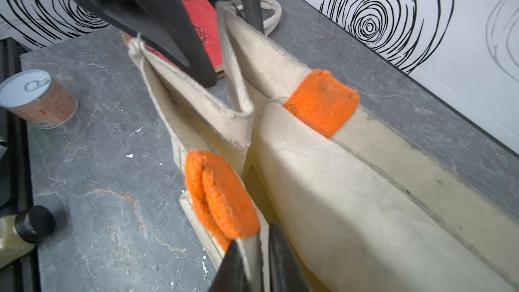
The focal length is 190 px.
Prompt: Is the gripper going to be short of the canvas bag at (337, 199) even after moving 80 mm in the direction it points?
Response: no

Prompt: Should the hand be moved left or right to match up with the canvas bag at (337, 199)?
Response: Right, as far as I can tell.

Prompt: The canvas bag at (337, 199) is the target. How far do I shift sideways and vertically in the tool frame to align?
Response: It's 57 mm to the right and 24 mm down.

